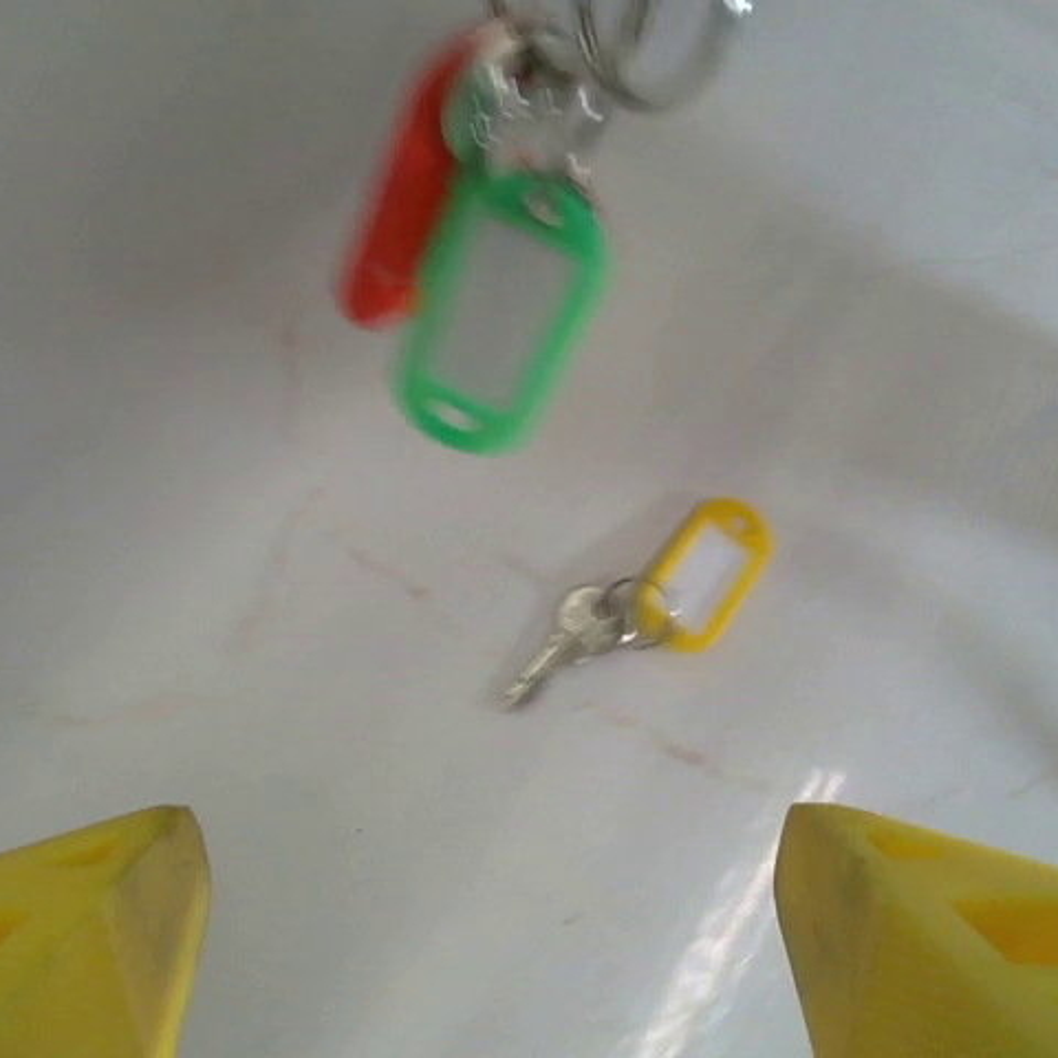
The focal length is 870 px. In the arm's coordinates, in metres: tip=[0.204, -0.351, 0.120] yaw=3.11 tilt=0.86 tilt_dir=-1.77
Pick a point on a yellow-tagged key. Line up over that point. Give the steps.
Yellow-tagged key: pixel (620, 624)
Going straight down, the gripper lands at: (403, 871)
Gap right in the image ≈ 0.052 m
Gap up in the image ≈ 0.057 m
Image right, in the arm's axes = (cos(yaw), sin(yaw)) = (cos(3.11), sin(3.11)) = (-1.000, 0.032)
Image up, in the arm's axes = (-sin(yaw), cos(yaw)) = (-0.032, -1.000)
Move = gap right * image right + gap up * image up = 0.052 * (-1.000, 0.032) + 0.057 * (-0.032, -1.000) = (-0.054, -0.055) m
New position = tip + move = (0.204, -0.351) + (-0.054, -0.055) = (0.150, -0.406) m
Distance to move = sqrt((-0.054)^2 + (-0.055)^2) = 0.077 m
Lined up before moving (within 0.02 m)? 0.077 >= 0.02, so no
